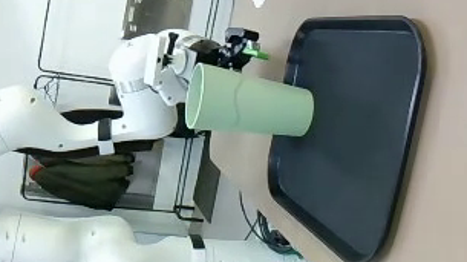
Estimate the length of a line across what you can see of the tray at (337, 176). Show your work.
True span: about 26.6 cm
Opposite edges: (323, 241), (366, 17)
Apparent span = sqrt((366 - 323)^2 + (241 - 17)^2) = 228 px
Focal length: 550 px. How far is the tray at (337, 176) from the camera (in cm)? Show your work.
Depth = focal length * true span / apparent span = 550 * 26.6 / 228 = 64.2 cm
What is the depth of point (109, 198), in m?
4.285
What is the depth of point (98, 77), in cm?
419.9
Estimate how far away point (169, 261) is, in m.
1.021
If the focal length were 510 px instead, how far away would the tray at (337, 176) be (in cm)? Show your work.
Depth = focal length * true span / apparent span = 510 * 26.6 / 228 = 59.5 cm
